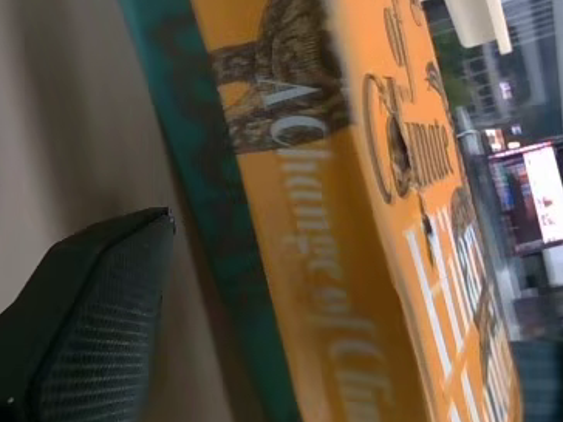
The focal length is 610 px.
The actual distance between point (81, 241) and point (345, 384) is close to 0.05 m.
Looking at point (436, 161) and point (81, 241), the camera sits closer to point (81, 241).
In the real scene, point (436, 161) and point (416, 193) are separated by 0.04 m, point to point.
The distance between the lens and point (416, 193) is 0.13 m.
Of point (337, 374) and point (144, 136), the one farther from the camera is point (144, 136).
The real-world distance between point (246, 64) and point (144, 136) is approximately 0.06 m.
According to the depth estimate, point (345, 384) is 0.10 m from the camera.
